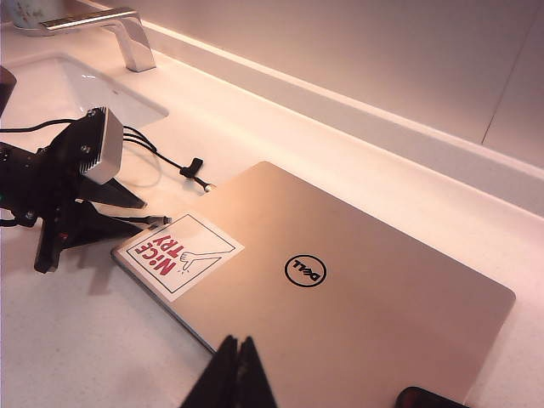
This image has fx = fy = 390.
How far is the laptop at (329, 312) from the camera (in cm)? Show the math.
True size: about 31.0 cm
Endpoints: (165, 226), (470, 387)
Size in pixels = sqrt((470 - 165)^2 + (387 - 226)^2) = 345 px
Distance = focal length * true size / size in pixels = 390 * 31.0 / 345 = 35.0 cm
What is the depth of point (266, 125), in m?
0.624
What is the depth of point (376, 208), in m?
0.475
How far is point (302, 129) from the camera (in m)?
0.618
